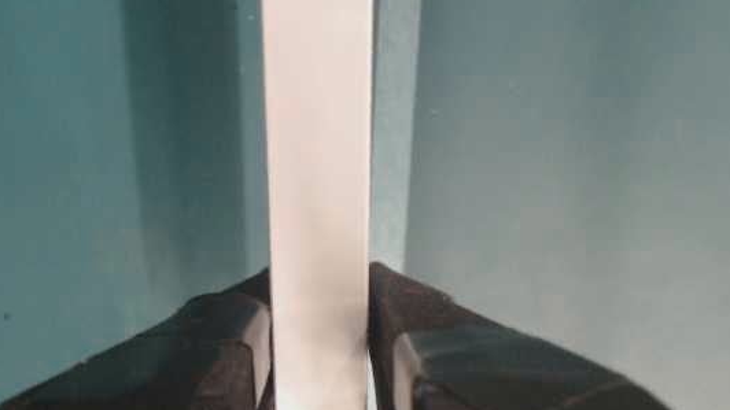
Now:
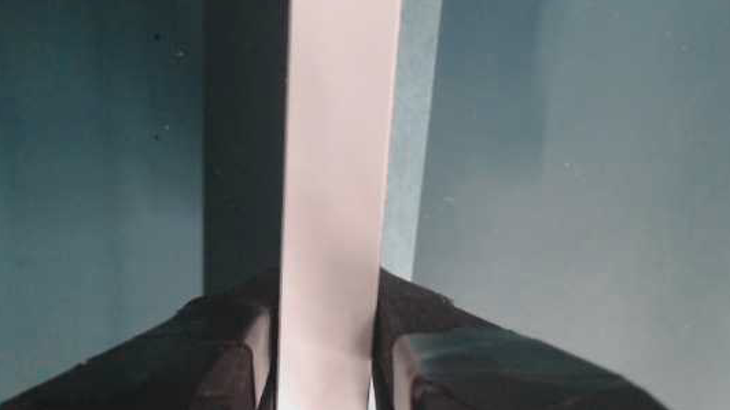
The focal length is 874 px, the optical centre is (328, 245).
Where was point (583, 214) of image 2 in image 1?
[528, 98]
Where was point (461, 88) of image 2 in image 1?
[441, 14]
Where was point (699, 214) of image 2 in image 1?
[608, 95]
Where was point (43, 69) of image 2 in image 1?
[162, 12]
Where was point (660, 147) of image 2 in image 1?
[578, 49]
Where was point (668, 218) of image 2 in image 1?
[587, 99]
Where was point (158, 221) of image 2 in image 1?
[239, 114]
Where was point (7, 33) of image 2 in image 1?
out of view
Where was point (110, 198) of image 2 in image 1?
[207, 98]
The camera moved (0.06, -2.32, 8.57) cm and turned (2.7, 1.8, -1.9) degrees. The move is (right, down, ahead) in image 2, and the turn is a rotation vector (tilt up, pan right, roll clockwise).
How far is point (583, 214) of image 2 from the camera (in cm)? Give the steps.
Match in image 1: (528, 98)
Lens distortion: small
Without the rotation = (528, 98) rotated by (-2.7, -1.8, 1.9) degrees = (502, 147)
Parallax in x = 502 - 583 = -81 px
Pixels from centre = 502 - 328 = 174 px
Depth = (focal length × move right - pixels from centre × move ahead) / parallax = (874 × 0.06 - 174 × 8.57) / (-81) = (52.44 - 1491.18) / (-81) = -1438.74 / (-81) = 17.8 cm
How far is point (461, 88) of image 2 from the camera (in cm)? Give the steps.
Match in image 1: (441, 14)
Lens distortion: small
Without the rotation = (441, 14) rotated by (-2.7, -1.8, 1.9) degrees = (419, 62)
Parallax in x = 419 - 461 = -42 px
Pixels from centre = 419 - 328 = 91 px
Depth = (focal length × move right - pixels from centre × move ahead) / parallax = (874 × 0.06 - 91 × 8.57) / (-42) = (52.44 - 779.87) / (-42) = -727.43 / (-42) = 17.3 cm
